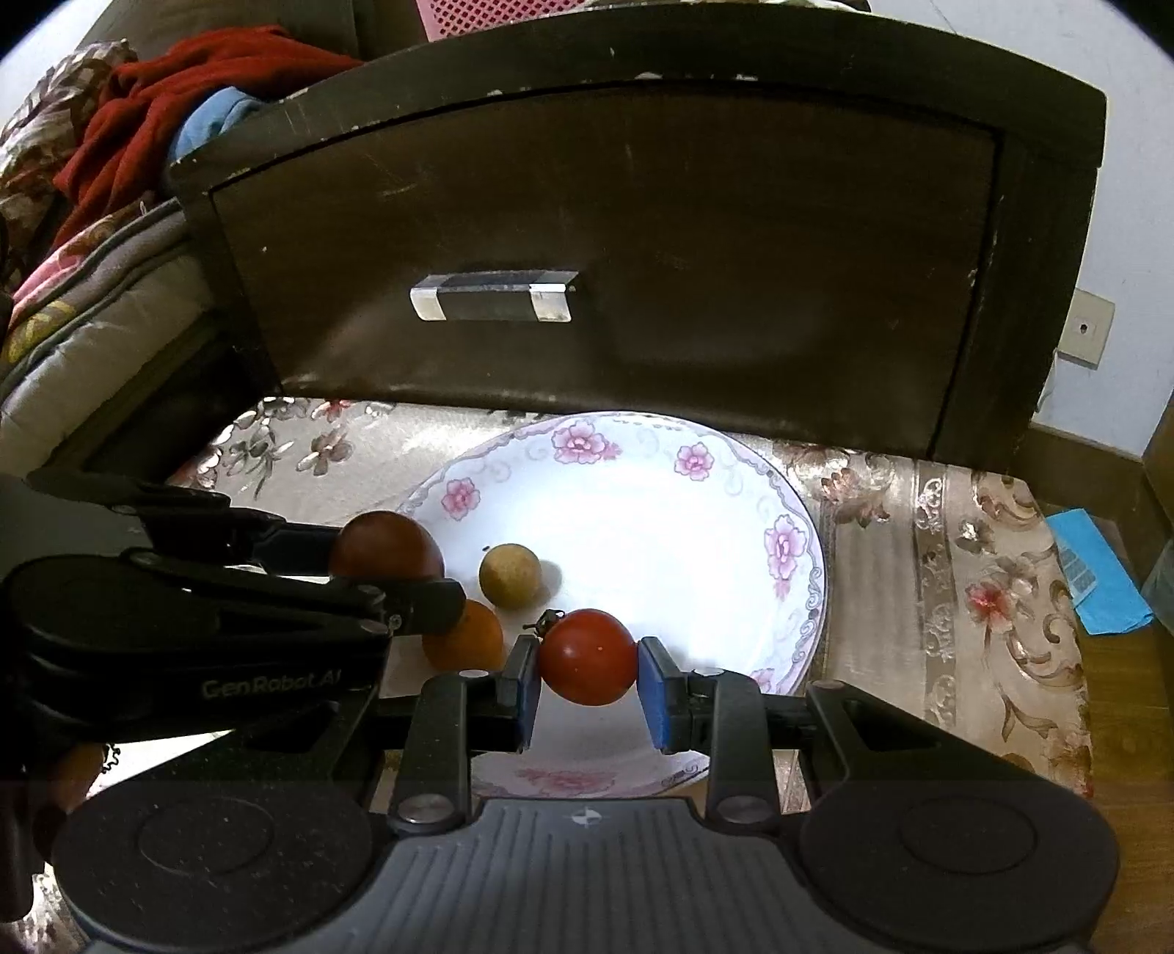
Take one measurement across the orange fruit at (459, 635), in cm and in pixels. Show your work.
Physical size ≈ 3.1 cm
Edges: (421, 637), (503, 634)
Apparent size = √((503 − 421)² + (637 − 634)²) = 82 px
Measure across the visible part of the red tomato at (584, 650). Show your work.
Physical size ≈ 2.5 cm
Edges: (584, 609), (586, 706)
Apparent size = √((586 − 584)² + (706 − 609)²) = 97 px
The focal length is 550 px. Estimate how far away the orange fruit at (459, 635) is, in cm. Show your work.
Depth = focal length × physical size / apparent size = 550 × 3.1 / 82 = 20.8 cm
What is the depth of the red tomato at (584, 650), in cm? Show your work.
Depth = focal length × physical size / apparent size = 550 × 2.5 / 97 = 14.2 cm
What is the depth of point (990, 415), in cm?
20.5
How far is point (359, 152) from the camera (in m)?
0.220
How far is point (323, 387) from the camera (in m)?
0.363
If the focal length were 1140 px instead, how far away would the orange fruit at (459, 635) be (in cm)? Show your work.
Depth = focal length × physical size / apparent size = 1140 × 3.1 / 82 = 43.1 cm
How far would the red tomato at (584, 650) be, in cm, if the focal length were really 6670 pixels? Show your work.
Depth = focal length × physical size / apparent size = 6670 × 2.5 / 97 = 171.9 cm
